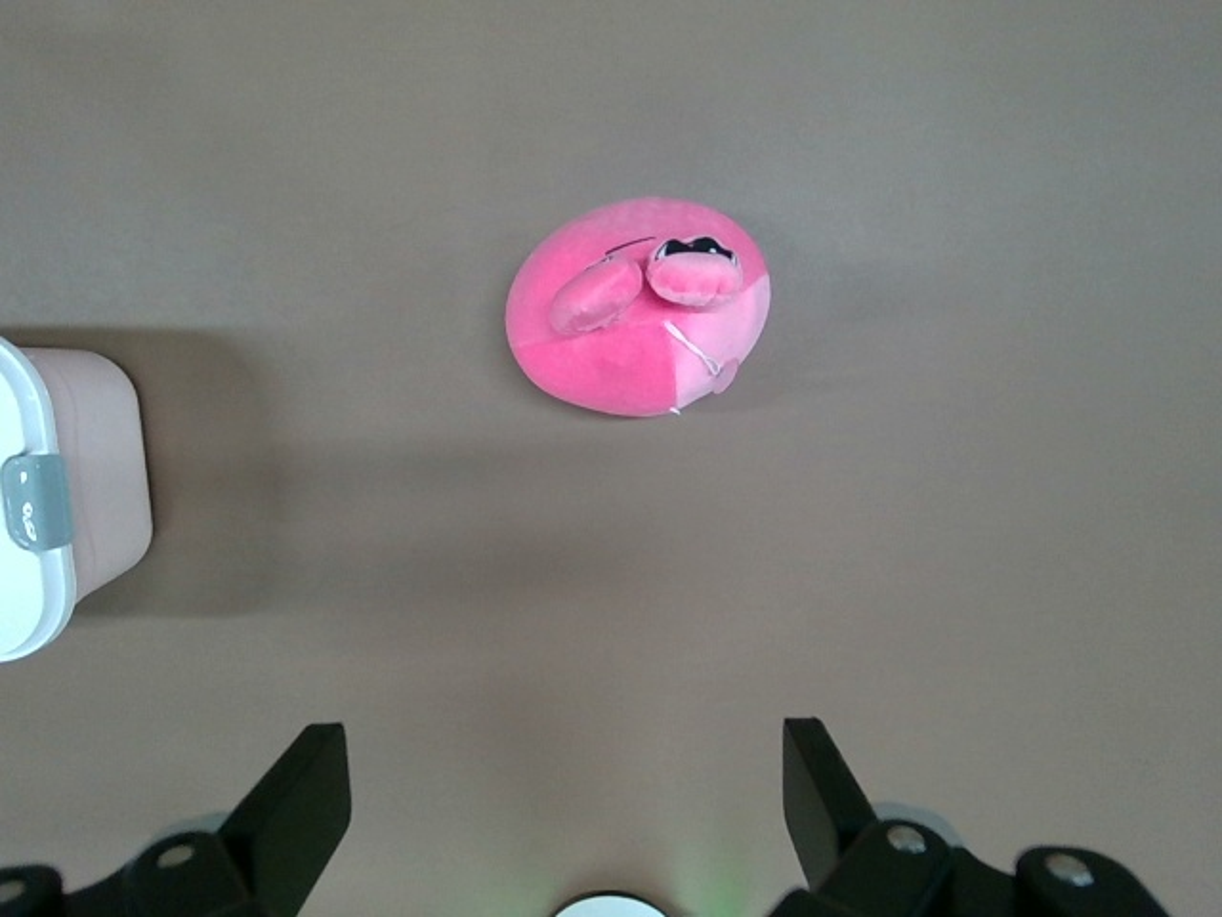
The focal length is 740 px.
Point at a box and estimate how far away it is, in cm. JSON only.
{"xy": [58, 497], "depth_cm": 48.5}
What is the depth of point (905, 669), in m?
0.649
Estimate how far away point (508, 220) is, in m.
0.588
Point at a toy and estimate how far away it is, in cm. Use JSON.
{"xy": [640, 308], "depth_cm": 44.8}
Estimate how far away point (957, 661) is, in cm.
64.6
